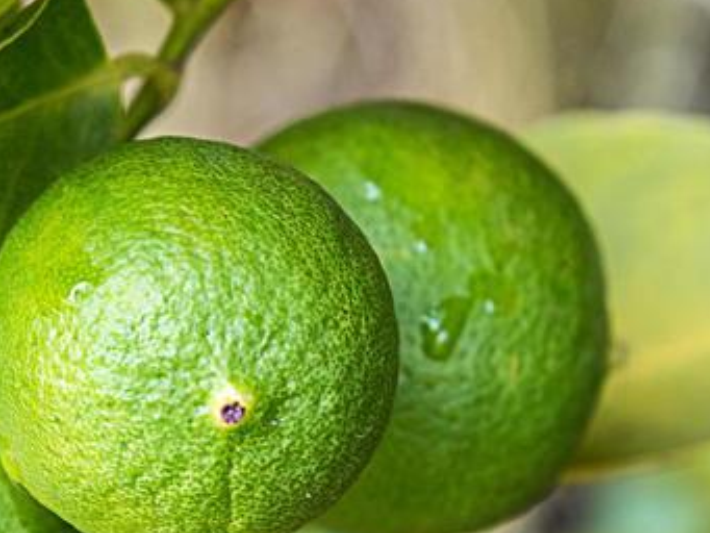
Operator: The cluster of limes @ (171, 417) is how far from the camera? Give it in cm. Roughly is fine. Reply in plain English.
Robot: The depth at the cluster of limes @ (171, 417) is 31 cm.
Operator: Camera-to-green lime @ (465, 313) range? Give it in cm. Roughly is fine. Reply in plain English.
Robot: From the viewpoint of this photo, the green lime @ (465, 313) is 34 cm away.
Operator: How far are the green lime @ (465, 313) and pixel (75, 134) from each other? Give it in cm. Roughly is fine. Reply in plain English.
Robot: The green lime @ (465, 313) and pixel (75, 134) sit about 5 cm from each other.
